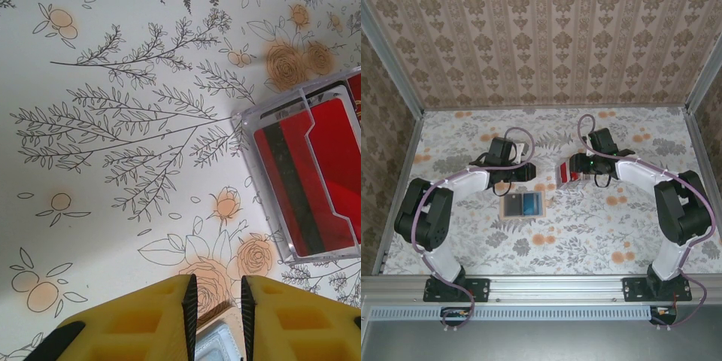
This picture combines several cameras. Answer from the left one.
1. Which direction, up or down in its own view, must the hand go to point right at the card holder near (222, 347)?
Down.
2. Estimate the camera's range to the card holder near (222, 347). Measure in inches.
6.2 inches.
